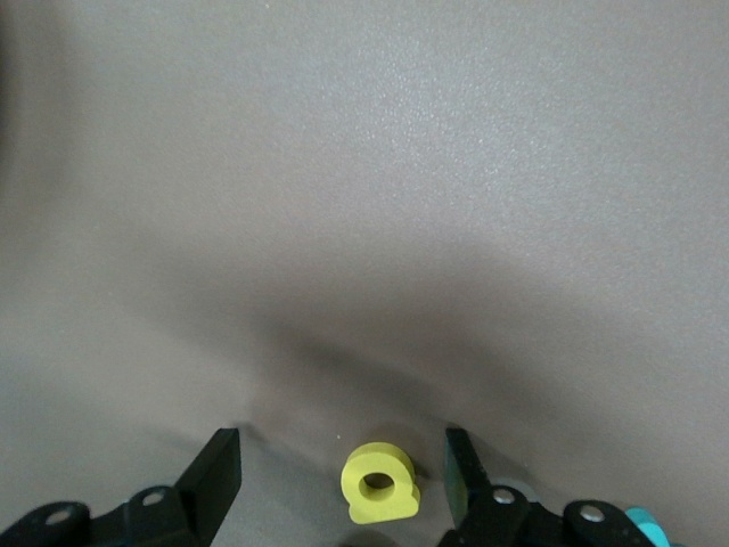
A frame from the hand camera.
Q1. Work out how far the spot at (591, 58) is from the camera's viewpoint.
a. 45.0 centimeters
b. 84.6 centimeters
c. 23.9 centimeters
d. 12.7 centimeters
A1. d

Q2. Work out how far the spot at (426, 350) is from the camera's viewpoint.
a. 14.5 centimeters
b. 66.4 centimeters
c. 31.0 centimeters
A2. a

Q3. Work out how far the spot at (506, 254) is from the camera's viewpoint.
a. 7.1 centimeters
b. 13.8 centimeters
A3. b

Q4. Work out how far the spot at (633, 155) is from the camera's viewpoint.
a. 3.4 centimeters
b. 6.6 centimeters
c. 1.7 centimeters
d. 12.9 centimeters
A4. d

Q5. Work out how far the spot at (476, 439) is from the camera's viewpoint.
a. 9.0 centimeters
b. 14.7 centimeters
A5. b

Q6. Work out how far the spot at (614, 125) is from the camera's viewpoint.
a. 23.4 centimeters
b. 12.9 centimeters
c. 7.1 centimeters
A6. b

